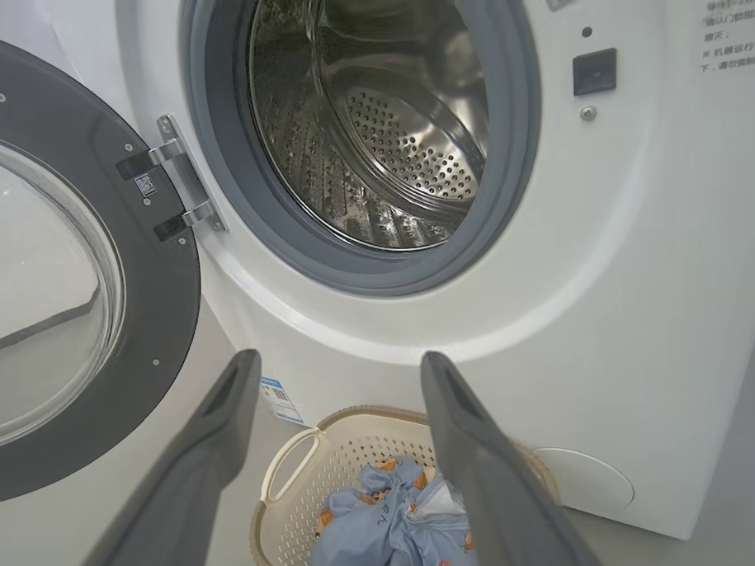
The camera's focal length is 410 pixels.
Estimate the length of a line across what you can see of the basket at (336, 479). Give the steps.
Actual span ≈ 22.2 cm
Edge pixels: (258, 564), (401, 410)
Span in pixels = √((401 - 258)² + (564 - 410)²) = 210 px
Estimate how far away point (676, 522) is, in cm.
36.7
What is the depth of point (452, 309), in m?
0.386
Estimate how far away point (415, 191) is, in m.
0.665
